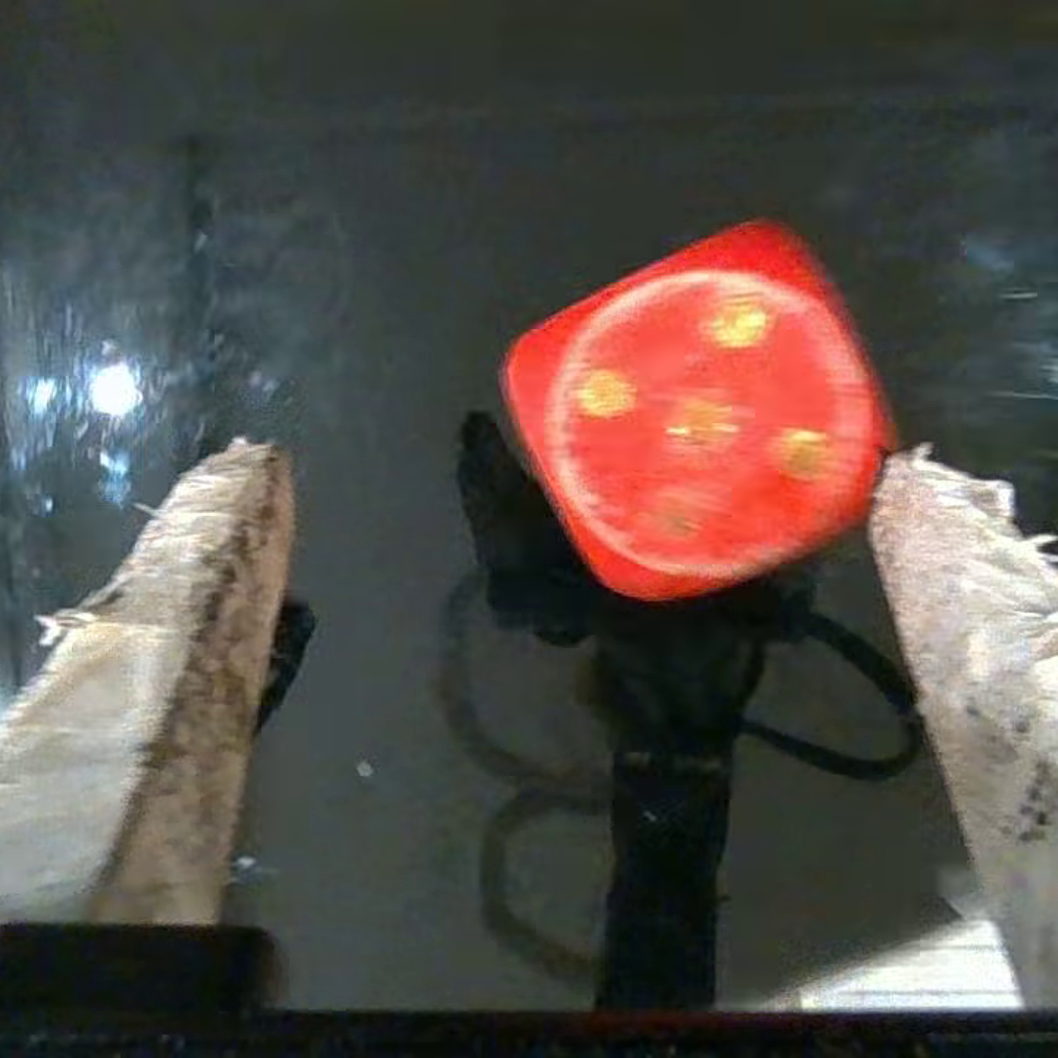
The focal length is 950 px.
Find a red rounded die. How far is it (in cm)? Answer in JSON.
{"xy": [701, 412], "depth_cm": 14.4}
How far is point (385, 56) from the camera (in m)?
0.196
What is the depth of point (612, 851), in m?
0.206
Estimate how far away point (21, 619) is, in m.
0.226
